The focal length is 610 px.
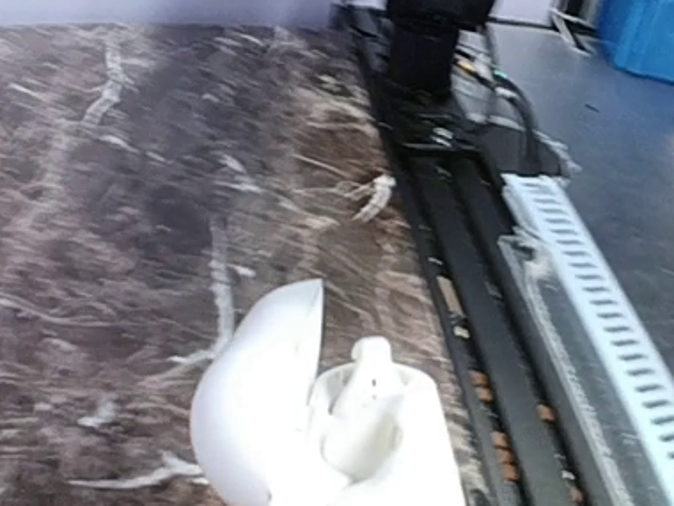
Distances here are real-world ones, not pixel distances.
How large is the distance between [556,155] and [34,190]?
0.390m

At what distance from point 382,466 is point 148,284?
0.265 m

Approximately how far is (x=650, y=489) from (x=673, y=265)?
0.605 feet

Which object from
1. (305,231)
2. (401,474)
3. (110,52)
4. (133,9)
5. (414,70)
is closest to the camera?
(401,474)

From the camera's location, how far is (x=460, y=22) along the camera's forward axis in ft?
1.396

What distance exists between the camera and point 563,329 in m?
0.326

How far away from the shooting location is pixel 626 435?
275 mm

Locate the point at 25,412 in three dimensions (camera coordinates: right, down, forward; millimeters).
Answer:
(-144, 76, 252)

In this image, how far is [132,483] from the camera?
236 millimetres

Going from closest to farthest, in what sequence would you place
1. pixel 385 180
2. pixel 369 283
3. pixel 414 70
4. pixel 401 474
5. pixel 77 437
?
pixel 401 474
pixel 77 437
pixel 369 283
pixel 385 180
pixel 414 70

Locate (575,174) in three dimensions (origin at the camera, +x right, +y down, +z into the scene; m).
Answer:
(0.187, -0.059, 0.450)

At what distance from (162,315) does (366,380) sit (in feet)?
0.765

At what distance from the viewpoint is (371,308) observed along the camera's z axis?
0.329 meters

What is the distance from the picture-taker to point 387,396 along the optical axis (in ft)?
0.292

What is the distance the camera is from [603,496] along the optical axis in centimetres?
25.1

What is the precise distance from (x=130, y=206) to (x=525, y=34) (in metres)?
0.519

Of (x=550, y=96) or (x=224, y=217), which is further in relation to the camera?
(x=550, y=96)

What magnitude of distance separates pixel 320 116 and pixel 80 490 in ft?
1.097

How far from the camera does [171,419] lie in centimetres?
26.3

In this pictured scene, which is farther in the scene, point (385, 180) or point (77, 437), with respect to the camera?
point (385, 180)

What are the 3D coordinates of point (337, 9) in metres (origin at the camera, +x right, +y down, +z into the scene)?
(0.000, -0.273, 0.649)

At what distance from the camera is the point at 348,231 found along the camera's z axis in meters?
0.373

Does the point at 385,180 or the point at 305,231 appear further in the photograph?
the point at 385,180
